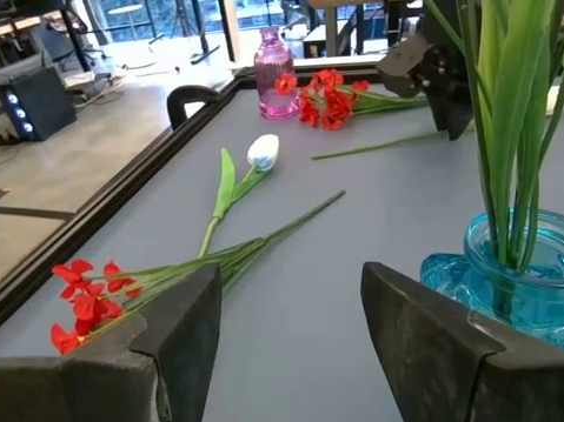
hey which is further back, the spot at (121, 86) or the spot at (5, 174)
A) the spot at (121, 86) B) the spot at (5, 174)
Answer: A
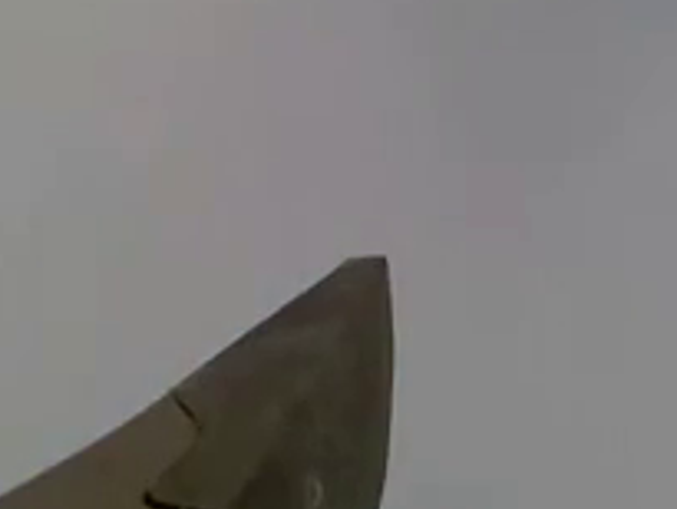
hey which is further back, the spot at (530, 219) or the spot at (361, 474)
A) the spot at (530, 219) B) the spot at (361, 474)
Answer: A
